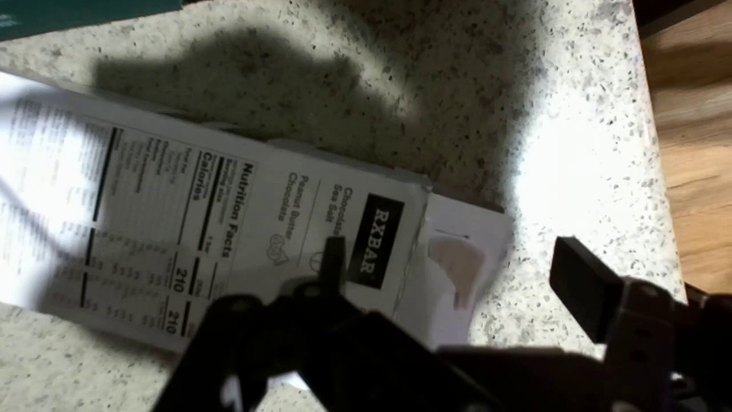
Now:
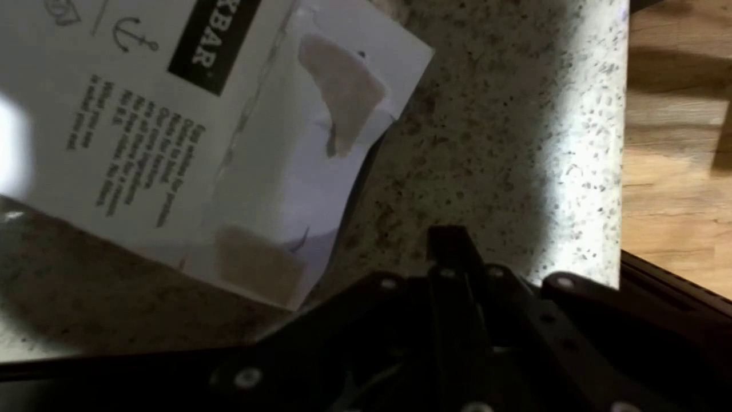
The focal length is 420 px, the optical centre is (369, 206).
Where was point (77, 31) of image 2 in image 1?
[288, 267]
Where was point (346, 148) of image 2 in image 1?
[465, 302]
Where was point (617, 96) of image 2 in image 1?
[662, 201]
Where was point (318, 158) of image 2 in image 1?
[449, 312]
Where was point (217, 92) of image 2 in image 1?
[379, 287]
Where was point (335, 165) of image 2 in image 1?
[460, 314]
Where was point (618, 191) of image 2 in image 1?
[679, 273]
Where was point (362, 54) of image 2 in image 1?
[467, 236]
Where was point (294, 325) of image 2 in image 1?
on the gripper
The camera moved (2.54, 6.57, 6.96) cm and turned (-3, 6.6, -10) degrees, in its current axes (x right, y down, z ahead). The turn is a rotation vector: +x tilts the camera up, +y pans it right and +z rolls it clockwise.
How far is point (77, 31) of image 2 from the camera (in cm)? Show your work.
In image 1: (288, 267)
Lens distortion: small
Corrected for the turn = (288, 267) rotated by (3, -6.6, 10) degrees = (229, 227)
Shift in y = 227 - 31 = 196 px
Pixels from centre = 227 - 206 = 21 px
Depth = (focal length × move down - pixels from centre × move ahead) / shift = (420 × 6.57 - 21 × 6.96) / 196 = (2759.4 - 146.16) / 196 = 2613.24 / 196 = 13.3 cm
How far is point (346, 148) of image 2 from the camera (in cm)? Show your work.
In image 1: (465, 302)
Lens distortion: small
Corrected for the turn = (465, 302) rotated by (3, -6.6, 10) degrees = (399, 288)
Shift in y = 288 - 148 = 140 px
Pixels from centre = 288 - 206 = 82 px
Depth = (focal length × move down - pixels from centre × move ahead) / shift = (420 × 6.57 - 82 × 6.96) / 140 = (2759.4 - 570.72) / 140 = 2188.68 / 140 = 15.6 cm
